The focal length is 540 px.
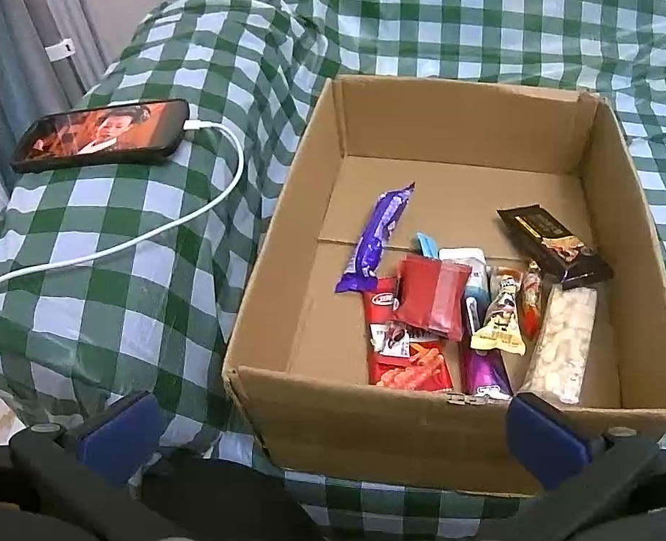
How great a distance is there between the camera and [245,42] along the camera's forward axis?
57.9cm

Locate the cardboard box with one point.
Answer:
(280, 304)

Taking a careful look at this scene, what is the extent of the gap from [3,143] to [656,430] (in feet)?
3.254

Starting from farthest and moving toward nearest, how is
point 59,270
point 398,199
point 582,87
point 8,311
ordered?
point 582,87 → point 398,199 → point 59,270 → point 8,311

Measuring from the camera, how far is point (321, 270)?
48.0cm

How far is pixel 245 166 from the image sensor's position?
515 millimetres

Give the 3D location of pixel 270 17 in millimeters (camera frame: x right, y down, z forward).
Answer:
(-82, -329, 637)

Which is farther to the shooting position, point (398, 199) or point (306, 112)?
point (306, 112)

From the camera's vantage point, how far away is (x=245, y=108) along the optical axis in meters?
0.527

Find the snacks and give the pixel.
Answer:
(467, 304)

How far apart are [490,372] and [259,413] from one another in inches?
6.76

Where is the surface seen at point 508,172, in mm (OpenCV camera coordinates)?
(188, -105, 544)

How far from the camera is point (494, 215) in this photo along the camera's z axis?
50.6 cm

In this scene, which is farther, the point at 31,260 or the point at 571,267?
the point at 571,267

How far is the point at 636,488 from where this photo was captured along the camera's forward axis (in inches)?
3.02

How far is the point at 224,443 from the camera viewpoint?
408mm

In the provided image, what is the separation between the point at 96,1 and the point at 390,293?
95.7cm

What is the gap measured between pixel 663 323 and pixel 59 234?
42.0cm

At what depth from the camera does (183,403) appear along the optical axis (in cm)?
36.2

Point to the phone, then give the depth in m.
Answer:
(101, 135), 0.412 m
